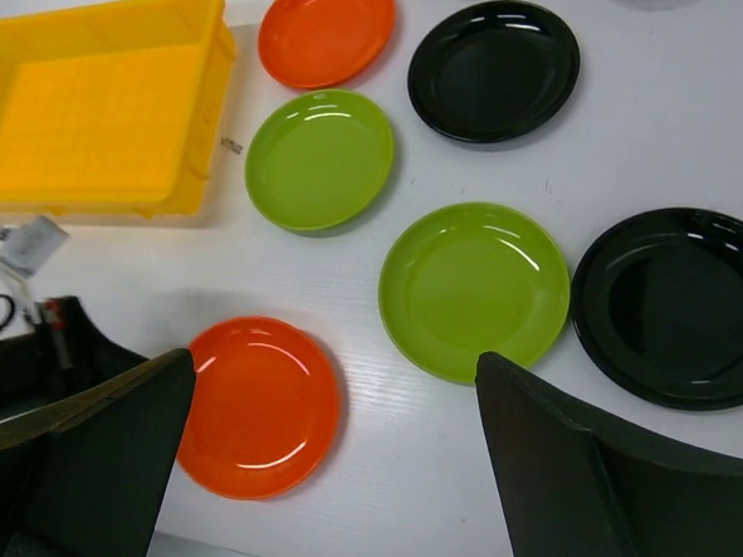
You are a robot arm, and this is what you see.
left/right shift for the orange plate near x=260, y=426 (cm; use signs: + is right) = -7.4
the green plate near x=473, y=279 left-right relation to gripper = right
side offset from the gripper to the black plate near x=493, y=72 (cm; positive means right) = 13.5
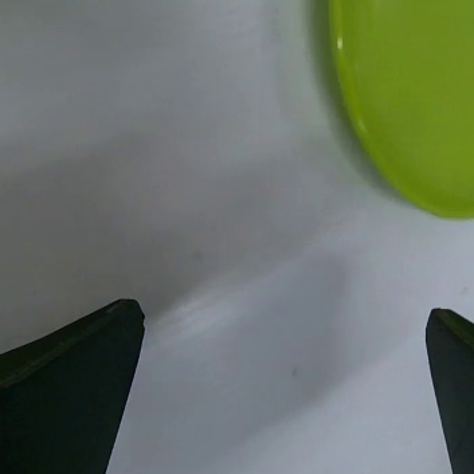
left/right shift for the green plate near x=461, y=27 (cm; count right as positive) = 6.8
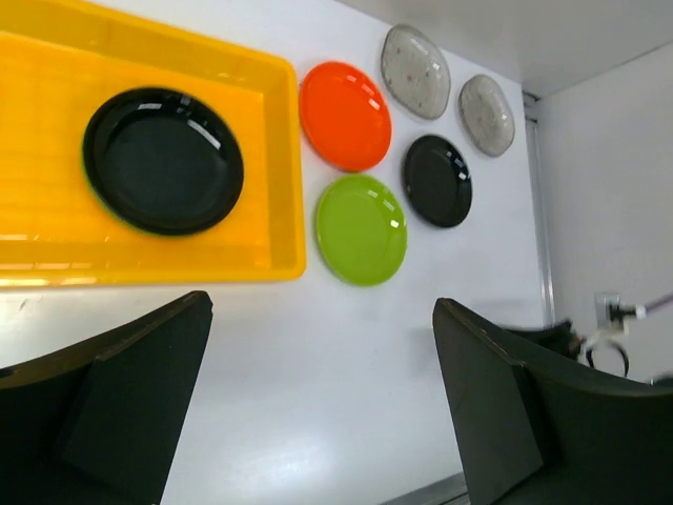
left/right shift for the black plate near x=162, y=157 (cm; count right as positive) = -17.1
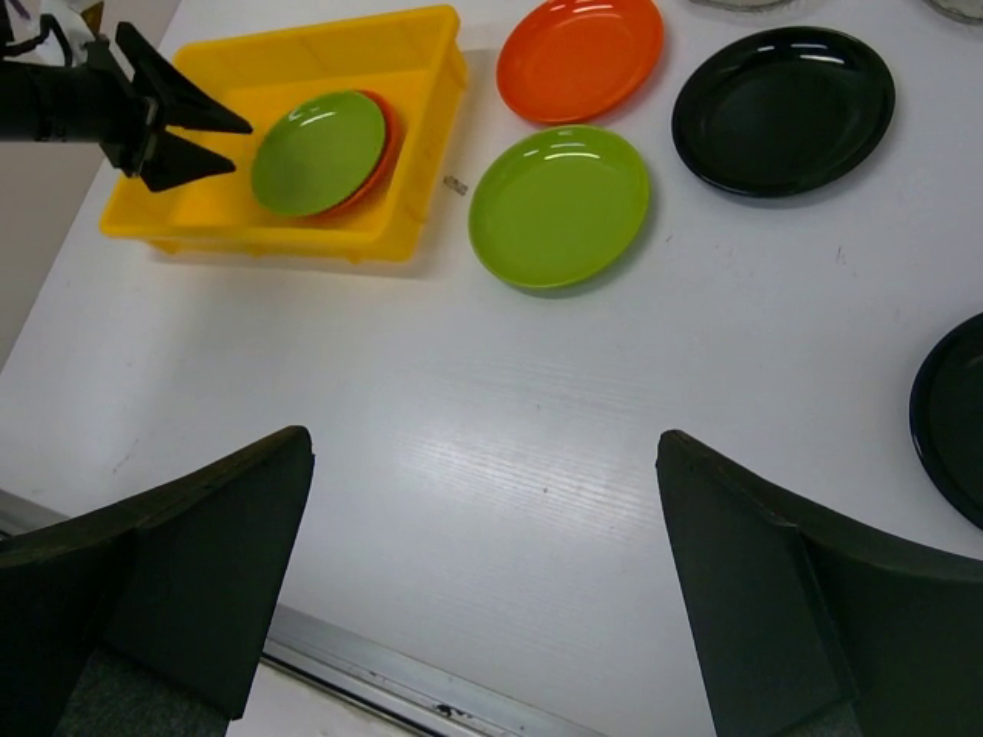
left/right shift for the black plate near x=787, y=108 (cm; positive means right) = 21.6
